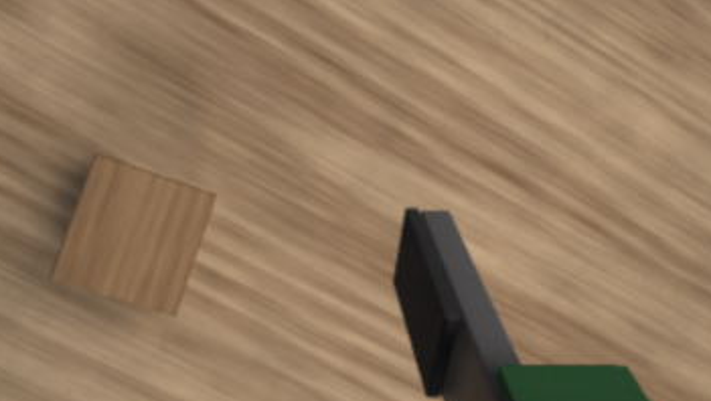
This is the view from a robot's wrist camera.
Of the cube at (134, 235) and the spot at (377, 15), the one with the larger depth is the spot at (377, 15).
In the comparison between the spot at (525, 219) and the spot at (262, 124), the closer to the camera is the spot at (262, 124).
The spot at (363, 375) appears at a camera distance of 303 millimeters.
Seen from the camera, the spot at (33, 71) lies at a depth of 246 millimeters.
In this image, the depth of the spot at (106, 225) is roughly 214 millimeters.
